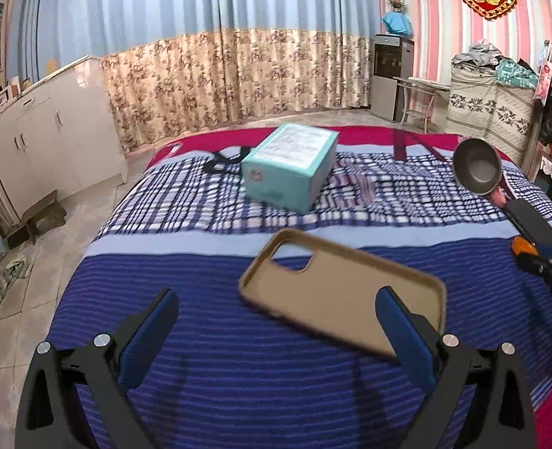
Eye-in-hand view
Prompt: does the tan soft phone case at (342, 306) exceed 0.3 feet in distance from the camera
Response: Yes

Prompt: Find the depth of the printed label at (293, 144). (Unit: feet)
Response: 0.8 feet

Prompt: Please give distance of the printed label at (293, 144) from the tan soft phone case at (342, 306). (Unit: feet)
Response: 0.5 feet

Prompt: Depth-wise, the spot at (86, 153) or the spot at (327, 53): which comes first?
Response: The spot at (86, 153)

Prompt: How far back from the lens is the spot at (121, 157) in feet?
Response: 4.9 feet

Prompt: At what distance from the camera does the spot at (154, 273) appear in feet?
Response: 0.6 feet

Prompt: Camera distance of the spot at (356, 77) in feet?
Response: 7.7 feet

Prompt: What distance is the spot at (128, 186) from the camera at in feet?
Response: 4.6 feet

